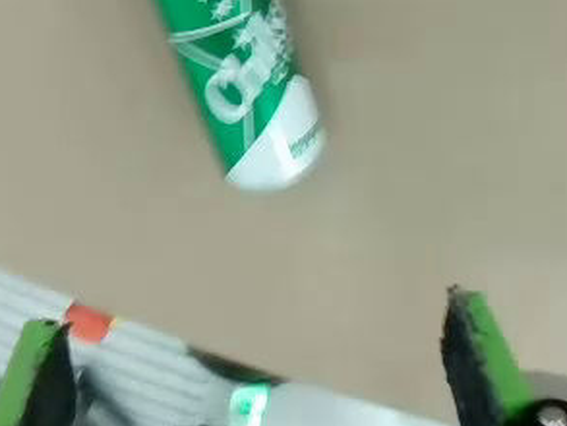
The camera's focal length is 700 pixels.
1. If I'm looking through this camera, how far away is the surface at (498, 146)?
34.1 centimetres
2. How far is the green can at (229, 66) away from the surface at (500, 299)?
21.9 centimetres
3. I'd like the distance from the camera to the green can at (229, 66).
28.6 centimetres
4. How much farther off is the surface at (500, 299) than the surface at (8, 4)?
6.3 centimetres
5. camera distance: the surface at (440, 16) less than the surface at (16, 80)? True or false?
true
